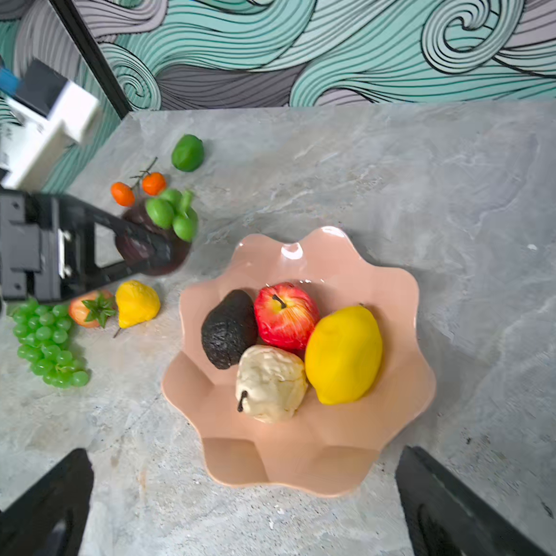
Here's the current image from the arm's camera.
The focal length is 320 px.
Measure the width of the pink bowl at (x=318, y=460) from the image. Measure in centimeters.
I'd put it at 23.7 cm.
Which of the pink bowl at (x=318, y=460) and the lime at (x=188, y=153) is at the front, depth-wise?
Pretty sure it's the pink bowl.
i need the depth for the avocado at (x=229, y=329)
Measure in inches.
Roughly 12.4 in from the viewpoint.
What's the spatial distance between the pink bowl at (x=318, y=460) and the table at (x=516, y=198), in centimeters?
Roughly 36.7 cm.
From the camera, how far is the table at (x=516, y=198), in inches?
About 15.0 in from the camera.
